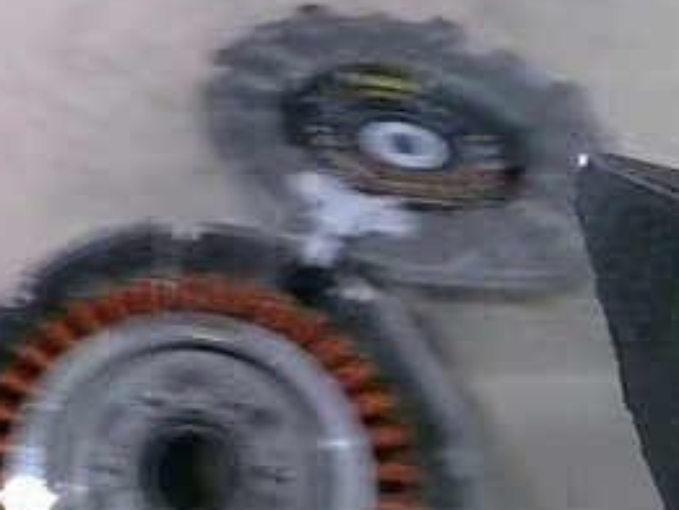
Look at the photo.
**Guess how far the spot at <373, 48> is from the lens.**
roughly 25.6 cm

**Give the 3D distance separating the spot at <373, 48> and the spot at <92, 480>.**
roughly 13.0 cm

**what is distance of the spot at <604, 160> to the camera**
roughly 10.9 cm

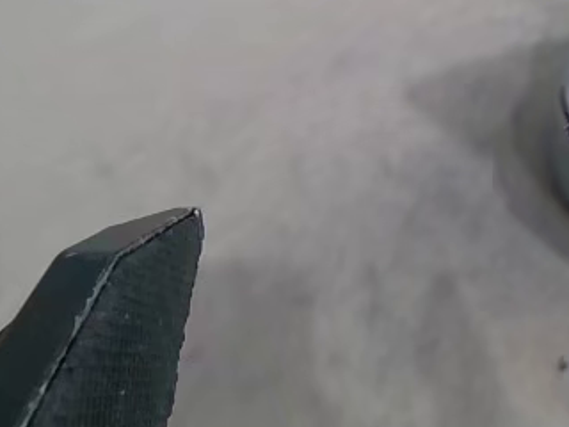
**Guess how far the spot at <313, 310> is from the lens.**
roughly 20.8 cm

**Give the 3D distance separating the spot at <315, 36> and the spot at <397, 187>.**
roughly 10.3 cm

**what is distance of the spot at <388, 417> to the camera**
roughly 18.2 cm

